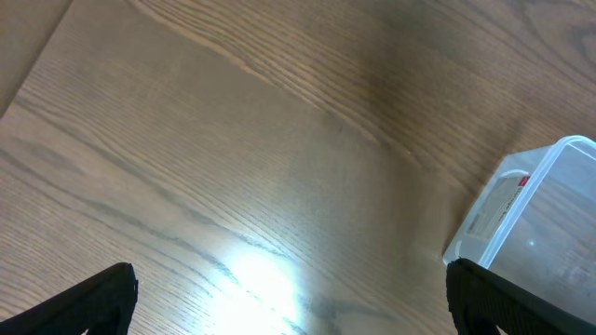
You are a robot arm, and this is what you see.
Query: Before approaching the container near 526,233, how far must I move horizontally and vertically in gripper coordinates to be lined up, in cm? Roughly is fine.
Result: 29 cm right, 17 cm down
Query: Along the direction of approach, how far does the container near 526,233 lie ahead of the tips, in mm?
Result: 232 mm
